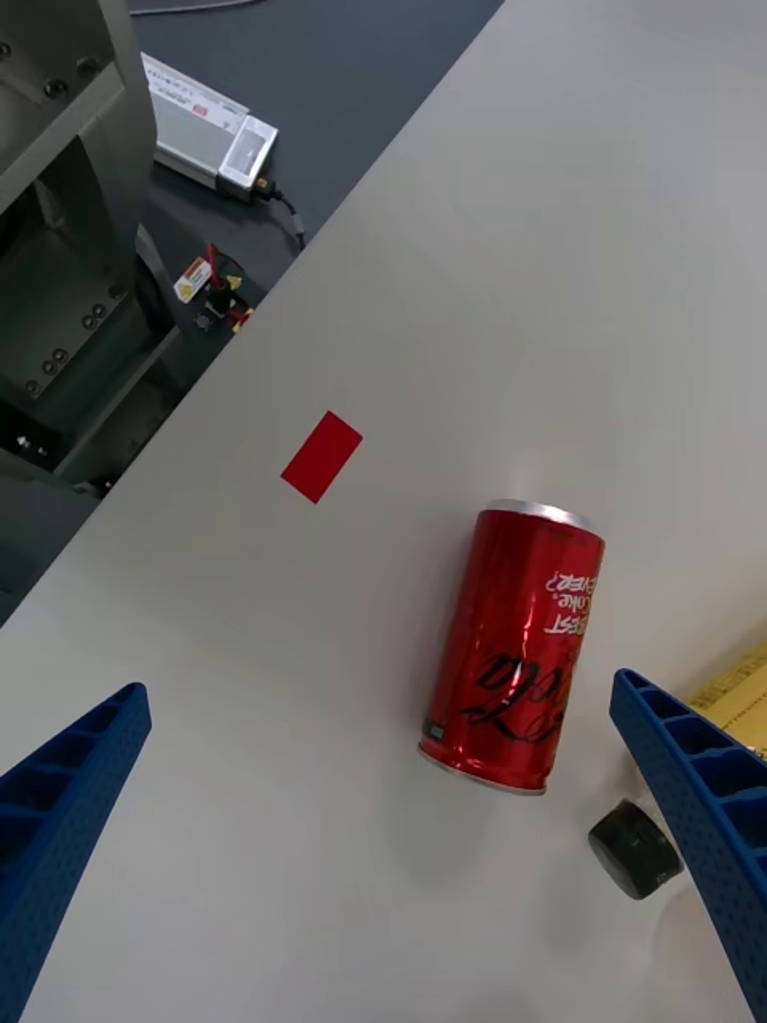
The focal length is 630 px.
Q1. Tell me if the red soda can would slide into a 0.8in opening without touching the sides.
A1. No

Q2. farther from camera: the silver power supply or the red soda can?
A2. The silver power supply

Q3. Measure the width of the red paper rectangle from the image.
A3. ~0.7in

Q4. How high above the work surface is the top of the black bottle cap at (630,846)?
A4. ~1.8in

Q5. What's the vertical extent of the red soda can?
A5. ~2.1in

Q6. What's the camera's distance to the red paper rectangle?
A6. ~10.6in

